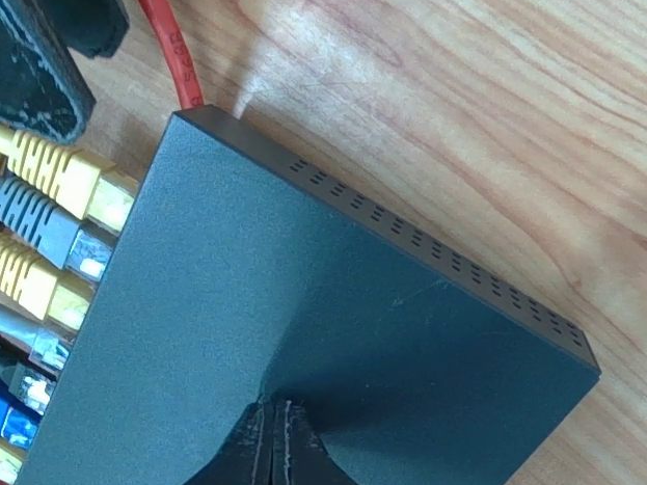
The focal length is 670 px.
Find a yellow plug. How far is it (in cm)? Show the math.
Position in the image: (71, 172)
Edges: (59, 204), (82, 148)
Span in pixels = sqrt((82 - 59)^2 + (204 - 148)^2) = 61 px
Physical span ≈ 1.4 cm
Distance = focal length * physical span / span in pixels = 670 * 1.4 / 61 = 15.4 cm
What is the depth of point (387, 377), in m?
0.141
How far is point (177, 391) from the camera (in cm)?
15.5
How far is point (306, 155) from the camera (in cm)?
16.2
